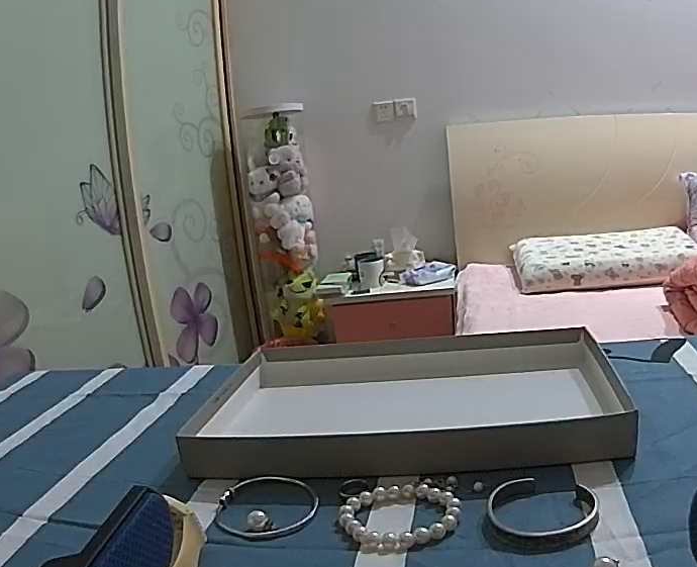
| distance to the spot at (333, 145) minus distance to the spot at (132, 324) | 0.71 m |
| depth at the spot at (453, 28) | 2.30 m |
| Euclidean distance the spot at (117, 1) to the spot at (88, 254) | 0.75 m |
